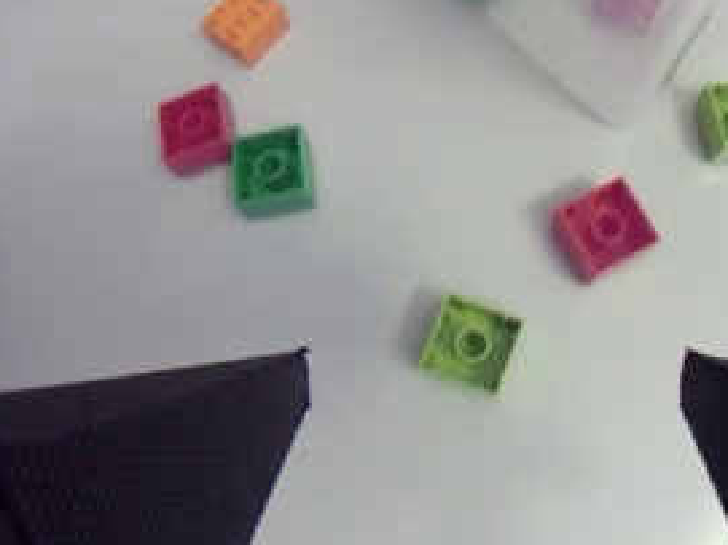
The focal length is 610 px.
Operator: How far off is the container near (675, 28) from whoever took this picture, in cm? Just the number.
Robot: 16.2
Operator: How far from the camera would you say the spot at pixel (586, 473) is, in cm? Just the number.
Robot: 22.4
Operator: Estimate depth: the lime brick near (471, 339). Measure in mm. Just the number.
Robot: 232
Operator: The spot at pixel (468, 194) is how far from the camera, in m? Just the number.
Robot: 0.260
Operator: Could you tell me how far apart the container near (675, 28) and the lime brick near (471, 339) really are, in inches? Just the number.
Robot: 5.4
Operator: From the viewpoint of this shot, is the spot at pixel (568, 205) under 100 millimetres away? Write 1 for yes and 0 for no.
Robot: 0
